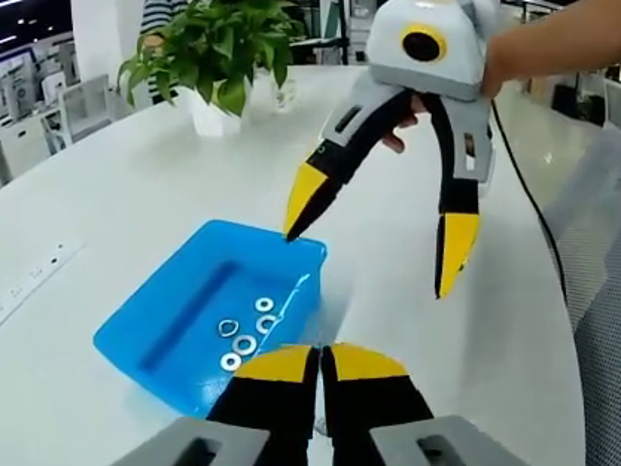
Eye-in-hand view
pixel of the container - (194, 308)
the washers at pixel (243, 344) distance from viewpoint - 23.8 cm.
